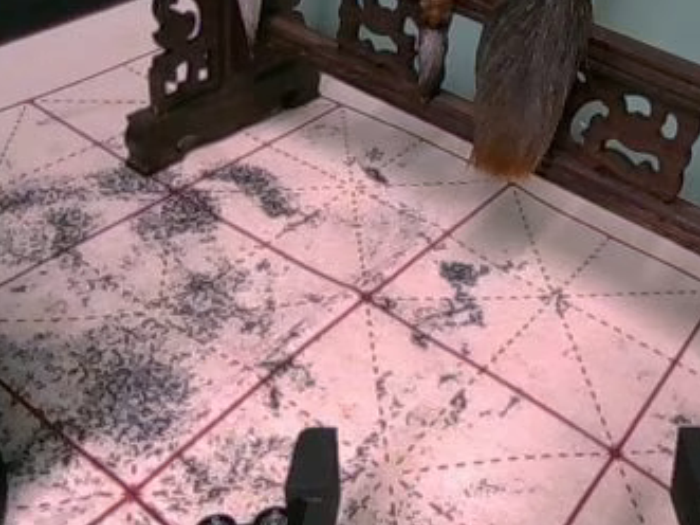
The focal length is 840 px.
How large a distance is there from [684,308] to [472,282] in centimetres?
8.2

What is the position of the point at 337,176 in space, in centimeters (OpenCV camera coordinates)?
(-0.5, -3.7, 35.9)

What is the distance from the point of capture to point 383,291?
307 millimetres

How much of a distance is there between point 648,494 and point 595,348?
5.9 cm

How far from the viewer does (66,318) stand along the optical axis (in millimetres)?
292

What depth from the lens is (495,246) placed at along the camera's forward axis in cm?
32.9

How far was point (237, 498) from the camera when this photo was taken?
24.1cm

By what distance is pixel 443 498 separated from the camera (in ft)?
0.795

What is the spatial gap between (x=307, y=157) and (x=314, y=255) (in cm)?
6.6

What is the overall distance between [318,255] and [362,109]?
4.43 inches

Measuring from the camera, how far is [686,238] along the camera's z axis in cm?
25.5

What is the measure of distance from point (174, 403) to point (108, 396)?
0.065 feet

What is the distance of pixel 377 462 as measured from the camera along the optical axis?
0.251m

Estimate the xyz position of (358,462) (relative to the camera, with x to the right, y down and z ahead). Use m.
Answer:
(0.003, 0.058, 0.251)

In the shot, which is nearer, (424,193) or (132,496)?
(132,496)

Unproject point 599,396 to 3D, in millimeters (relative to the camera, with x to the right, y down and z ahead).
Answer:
(82, 44, 271)

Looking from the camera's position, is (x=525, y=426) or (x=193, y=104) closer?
(x=525, y=426)

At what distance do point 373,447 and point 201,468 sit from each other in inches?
1.93

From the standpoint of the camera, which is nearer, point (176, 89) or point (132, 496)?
point (132, 496)

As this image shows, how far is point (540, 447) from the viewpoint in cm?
25.6

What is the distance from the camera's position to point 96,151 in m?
0.367
